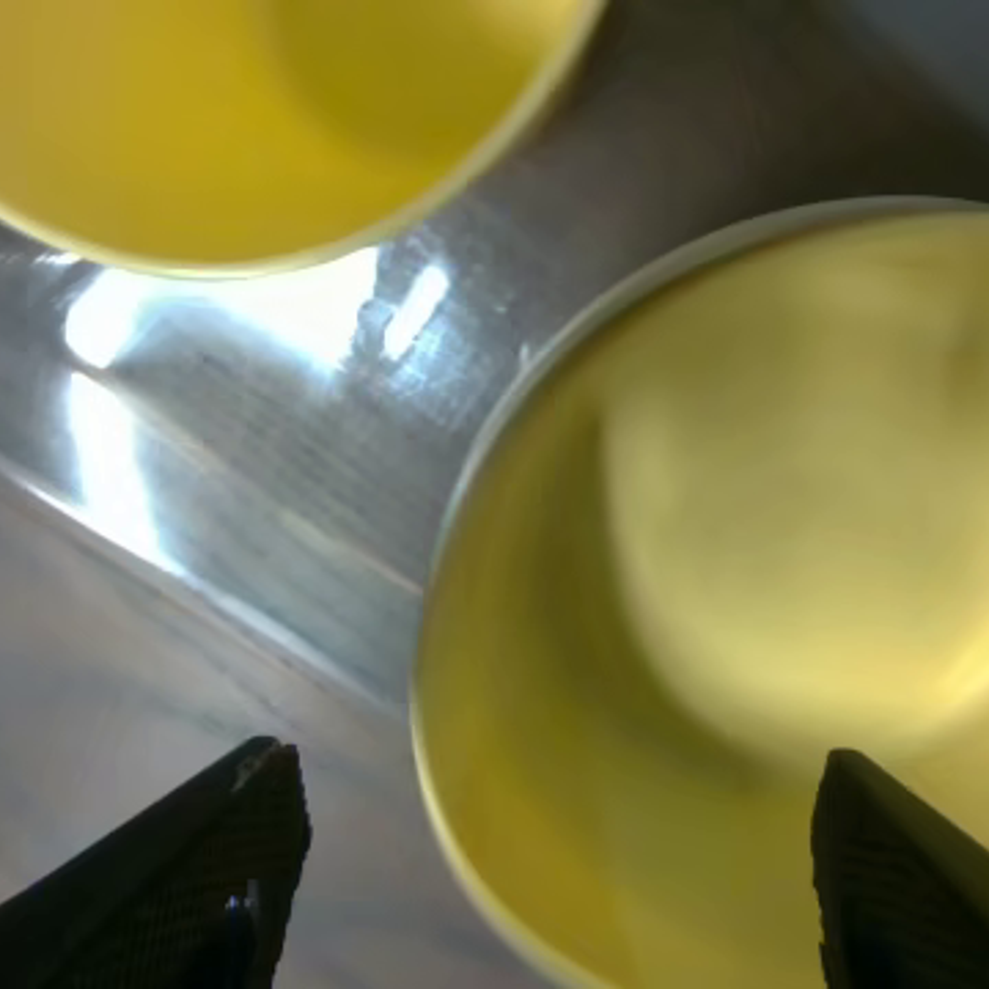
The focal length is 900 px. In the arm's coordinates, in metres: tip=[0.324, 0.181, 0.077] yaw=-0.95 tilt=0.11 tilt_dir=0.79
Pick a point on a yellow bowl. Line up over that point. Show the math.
Yellow bowl: pixel (924, 504)
Spot straight below the gripper: (555, 586)
Gap right in the image ≈ 0.063 m
Gap up in the image ≈ 0.013 m
Image right, in the arm's axes = (cos(yaw), sin(yaw)) = (cos(-0.95), sin(-0.95)) = (0.582, -0.813)
Image up, in the arm's axes = (-sin(yaw), cos(yaw)) = (0.813, 0.582)
Move = gap right × image right + gap up × image up = 0.063 × (0.582, -0.813) + 0.013 × (0.813, 0.582) = (0.047, -0.044) m
Goal = tip + move = (0.324, 0.181) + (0.047, -0.044) = (0.371, 0.137) m
Distance to move = √(0.047² + (-0.044)²) = 0.064 m
Already lined up (within 0.02 m)? 0.064 ≥ 0.02, so no
